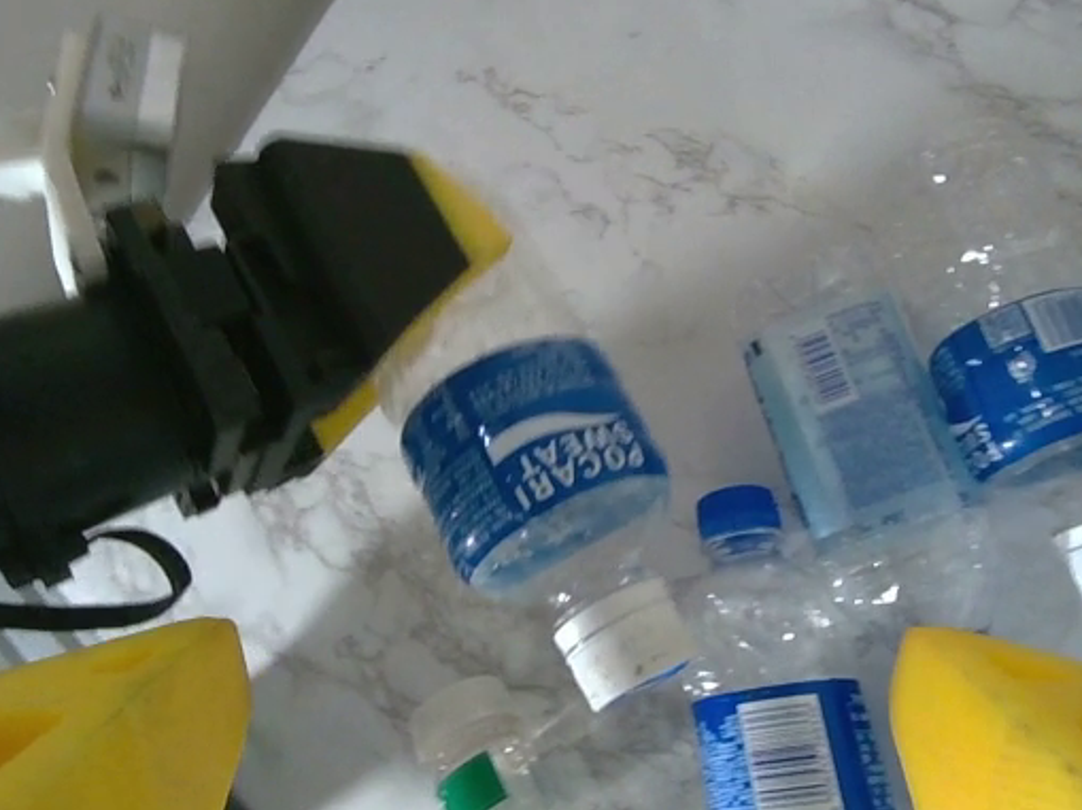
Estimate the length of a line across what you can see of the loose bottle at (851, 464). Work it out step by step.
Actual size ≈ 5.2 cm
Edge pixels: (794, 488), (945, 426)
Size in the image = √((945 - 794)² + (488 - 426)²) = 163 px
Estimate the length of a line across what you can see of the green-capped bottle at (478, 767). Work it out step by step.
Actual size ≈ 3.6 cm
Edge pixels: (436, 780), (530, 753)
Size in the image = √((530 - 436)² + (780 - 753)²) = 98 px
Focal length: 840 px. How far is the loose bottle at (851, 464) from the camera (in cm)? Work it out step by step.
Depth = focal length · actual size / size in the image = 840 · 5.2 / 163 = 26.8 cm
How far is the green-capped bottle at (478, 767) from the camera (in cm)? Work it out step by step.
Depth = focal length · actual size / size in the image = 840 · 3.6 / 98 = 30.9 cm
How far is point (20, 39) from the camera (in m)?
0.493
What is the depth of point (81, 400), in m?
0.182
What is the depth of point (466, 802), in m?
0.296
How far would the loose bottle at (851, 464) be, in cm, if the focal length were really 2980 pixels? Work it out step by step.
Depth = focal length · actual size / size in the image = 2980 · 5.2 / 163 = 95.1 cm
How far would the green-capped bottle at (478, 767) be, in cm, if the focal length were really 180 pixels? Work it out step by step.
Depth = focal length · actual size / size in the image = 180 · 3.6 / 98 = 6.6 cm
